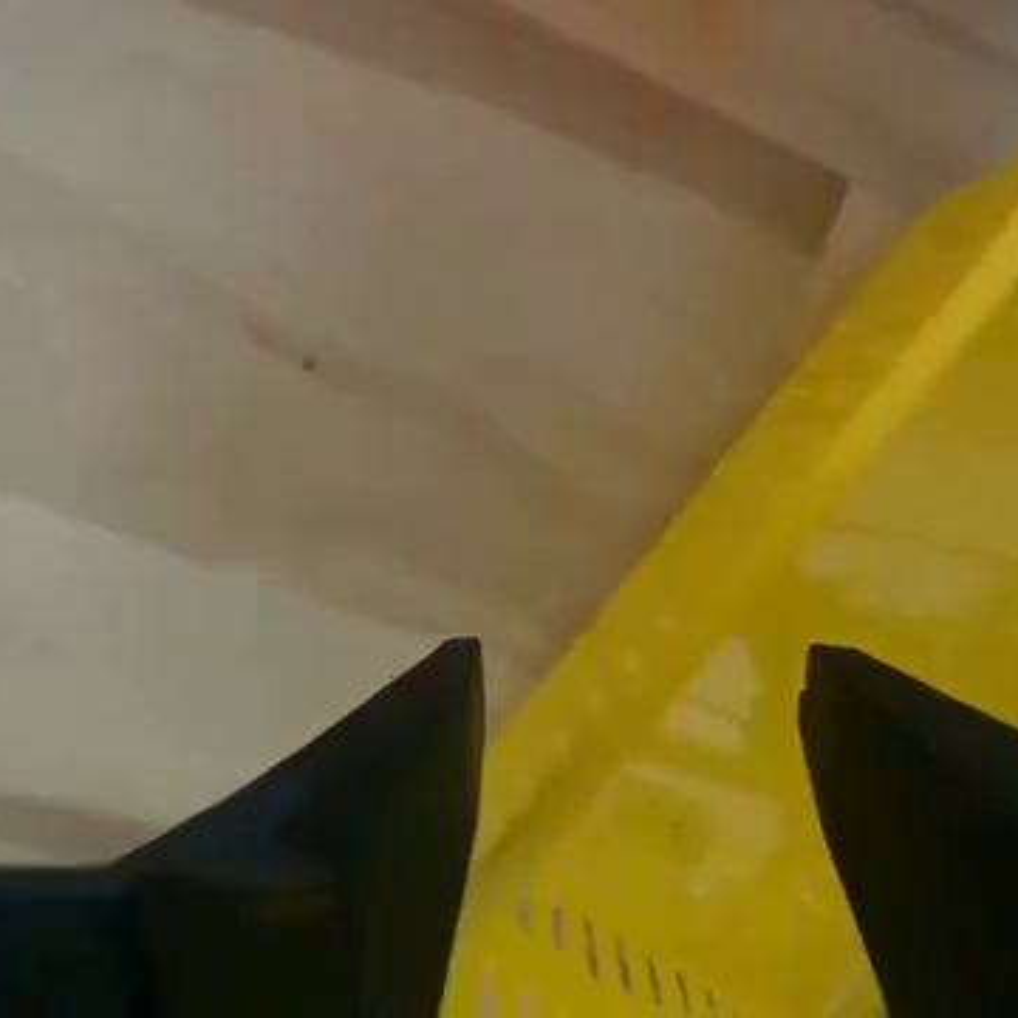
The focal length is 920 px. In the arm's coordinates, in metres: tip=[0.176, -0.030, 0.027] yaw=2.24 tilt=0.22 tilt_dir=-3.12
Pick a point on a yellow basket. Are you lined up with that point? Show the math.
Yellow basket: at (999, 538)
Going straight down, the gripper lands at: (612, 599)
Gap right in the image ≈ 0.071 m
Gap up in the image ≈ 0.005 m
Image right, in the arm's axes = (cos(yaw), sin(yaw)) = (cos(2.24), sin(2.24)) = (-0.620, 0.784)
Image up, in the arm's axes = (-sin(yaw), cos(yaw)) = (-0.784, -0.620)
Move = gap right · image right + gap up · image up = 0.071 · (-0.620, 0.784) + 0.005 · (-0.784, -0.620) = (-0.048, 0.053) m
New position = tip + move = (0.176, -0.030) + (-0.048, 0.053) = (0.128, 0.023) m
Length of the move = √((-0.048)² + 0.053²) = 0.072 m
Lined up (within 0.02 m)? 0.072 ≥ 0.02, so no
